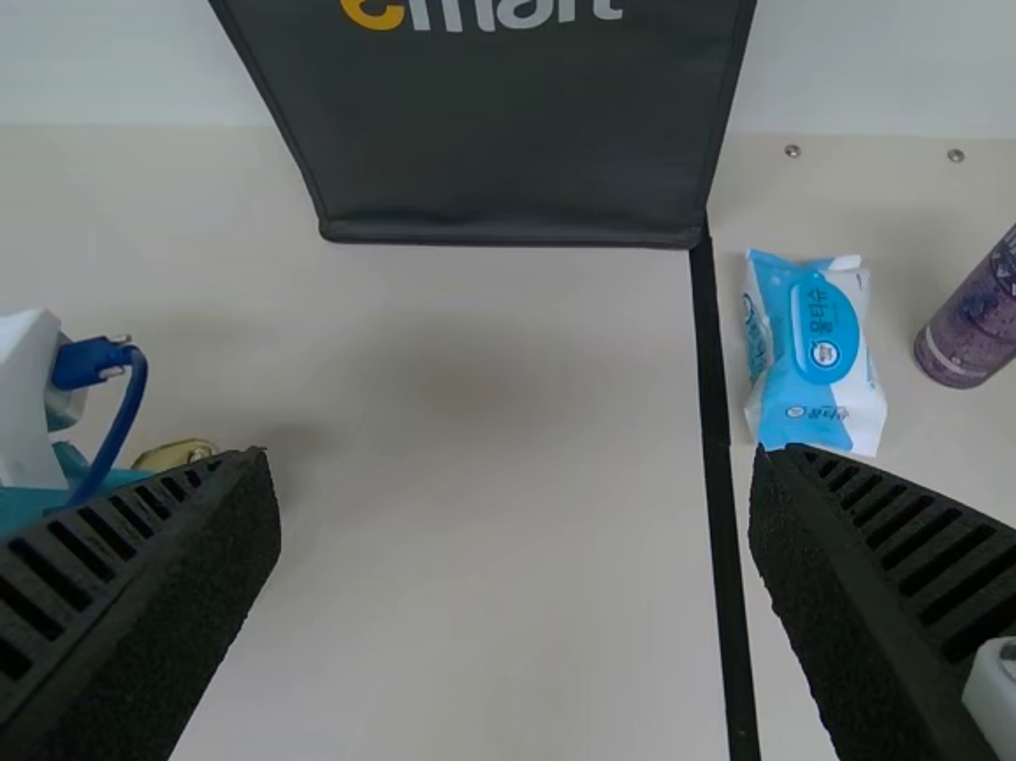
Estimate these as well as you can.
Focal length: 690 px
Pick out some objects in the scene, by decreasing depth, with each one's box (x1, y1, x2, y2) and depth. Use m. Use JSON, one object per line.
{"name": "black emart bag", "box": [211, 0, 754, 248], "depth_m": 0.441}
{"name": "blue wet wipes pack", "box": [744, 250, 886, 455], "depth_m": 0.437}

